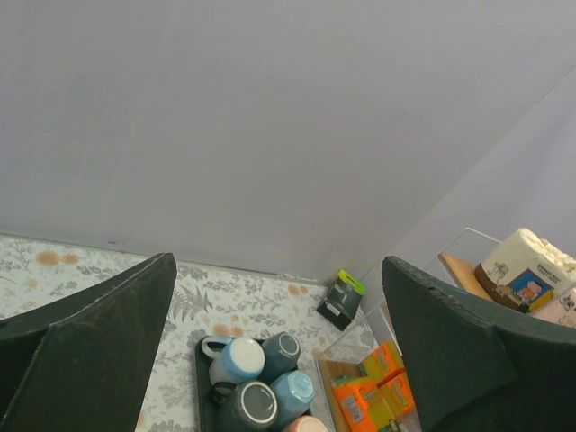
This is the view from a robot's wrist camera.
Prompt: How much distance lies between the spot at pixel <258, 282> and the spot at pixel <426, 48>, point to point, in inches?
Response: 26.9 in

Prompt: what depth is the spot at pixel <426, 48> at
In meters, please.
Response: 0.701 m

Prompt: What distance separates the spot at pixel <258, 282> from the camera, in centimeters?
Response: 97.5 cm

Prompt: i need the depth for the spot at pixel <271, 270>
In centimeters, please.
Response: 104.0 cm

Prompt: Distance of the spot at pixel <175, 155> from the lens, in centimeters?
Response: 70.8 cm

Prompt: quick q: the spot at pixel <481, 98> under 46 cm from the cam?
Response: No

